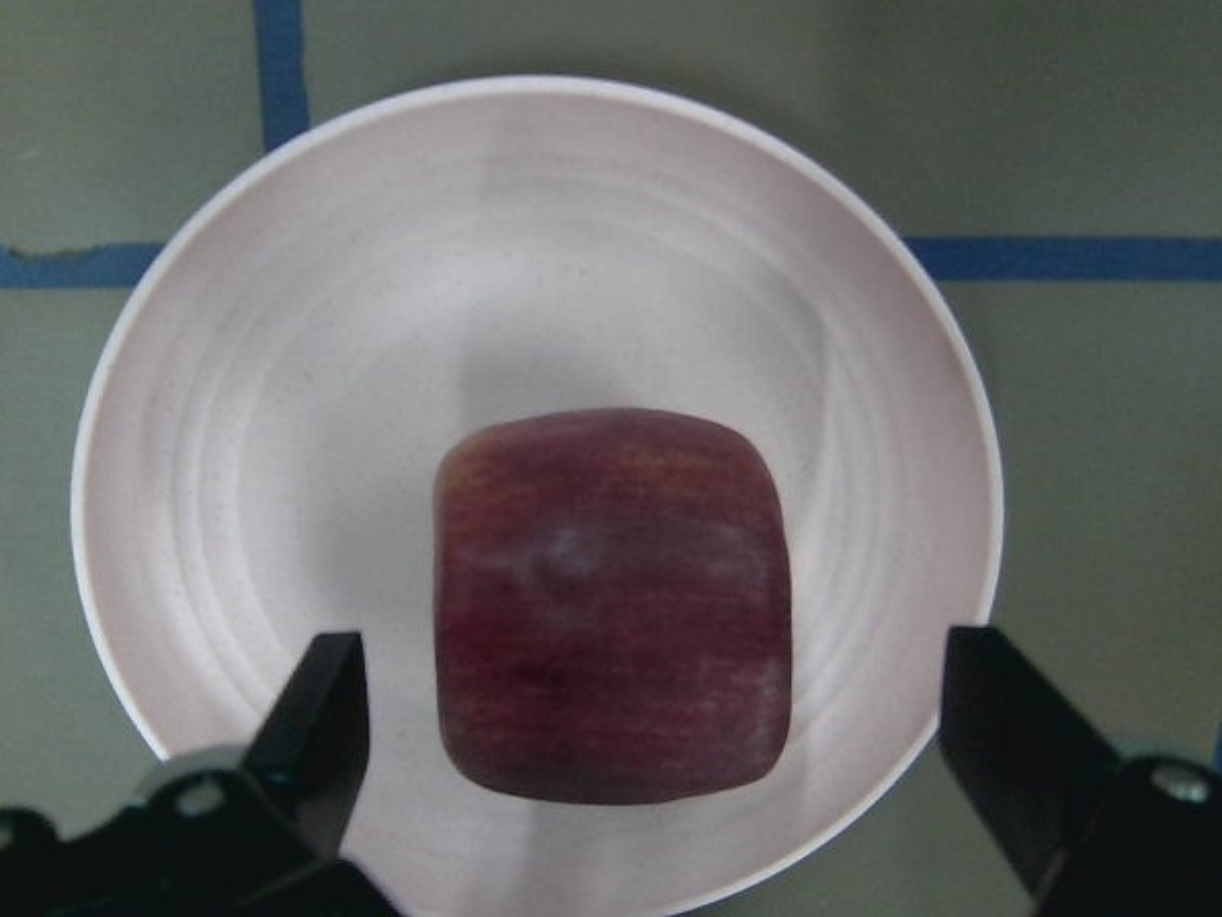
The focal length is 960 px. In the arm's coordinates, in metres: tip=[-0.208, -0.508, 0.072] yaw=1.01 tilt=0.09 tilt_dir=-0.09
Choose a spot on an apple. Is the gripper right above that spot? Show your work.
Apple: pixel (614, 608)
Where the gripper would land: (651, 654)
Gap right in the image ~ -0.006 m
Gap up in the image ~ 0.010 m
Image right, in the arm's axes = (cos(yaw), sin(yaw)) = (cos(1.01), sin(1.01)) = (0.532, 0.847)
Image up, in the arm's axes = (-sin(yaw), cos(yaw)) = (-0.847, 0.532)
Move = gap right * image right + gap up * image up = -0.006 * (0.532, 0.847) + 0.010 * (-0.847, 0.532) = (-0.012, 0.000) m
Target = tip + move = (-0.208, -0.508) + (-0.012, 0.000) = (-0.220, -0.508) m
Length of the move = sqrt((-0.012)**2 + 0.000**2) = 0.012 m
Lined up (within 0.02 m)? 0.012 < 0.02, so yes
